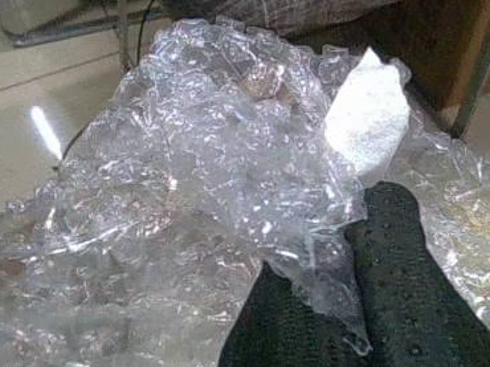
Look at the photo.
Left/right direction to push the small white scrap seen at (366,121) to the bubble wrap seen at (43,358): left.
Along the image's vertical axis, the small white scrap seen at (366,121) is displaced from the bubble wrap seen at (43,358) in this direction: up.
